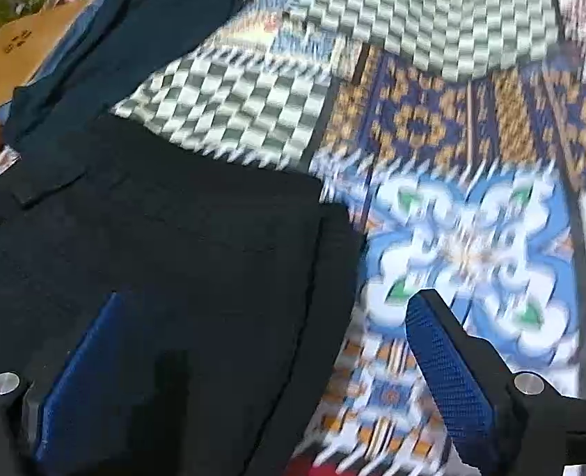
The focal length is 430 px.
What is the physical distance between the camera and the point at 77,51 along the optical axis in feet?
1.51

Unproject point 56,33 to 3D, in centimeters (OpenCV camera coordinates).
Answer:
(-44.7, -37.7, 65.3)

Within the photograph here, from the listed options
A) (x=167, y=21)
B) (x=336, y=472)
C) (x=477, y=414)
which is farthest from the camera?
(x=167, y=21)

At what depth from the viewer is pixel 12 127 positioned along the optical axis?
1.446 feet

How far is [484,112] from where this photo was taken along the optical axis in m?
0.31

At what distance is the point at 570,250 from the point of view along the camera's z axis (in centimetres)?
20.1

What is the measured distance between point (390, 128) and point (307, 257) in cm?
16.4

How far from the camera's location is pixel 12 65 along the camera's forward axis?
2.095ft

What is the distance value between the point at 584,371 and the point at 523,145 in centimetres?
16.7

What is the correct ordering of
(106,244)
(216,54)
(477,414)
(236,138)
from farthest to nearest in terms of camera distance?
1. (216,54)
2. (236,138)
3. (106,244)
4. (477,414)

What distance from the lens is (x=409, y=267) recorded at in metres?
0.23

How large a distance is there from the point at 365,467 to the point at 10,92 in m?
0.74

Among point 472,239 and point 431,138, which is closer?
point 472,239

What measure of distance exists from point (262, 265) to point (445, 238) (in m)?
0.12

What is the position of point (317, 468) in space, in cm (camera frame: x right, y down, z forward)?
(1.1, 9.3, 15.5)

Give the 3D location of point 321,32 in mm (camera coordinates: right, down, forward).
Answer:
(27, -176, 339)

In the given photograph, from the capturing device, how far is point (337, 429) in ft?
0.55

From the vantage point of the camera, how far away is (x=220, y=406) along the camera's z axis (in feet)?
0.50

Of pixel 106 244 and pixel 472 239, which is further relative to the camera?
pixel 472 239

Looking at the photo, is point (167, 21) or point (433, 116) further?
point (167, 21)

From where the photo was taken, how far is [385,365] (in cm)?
19.5

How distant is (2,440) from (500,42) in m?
0.43

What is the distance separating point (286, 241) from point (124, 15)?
449 mm
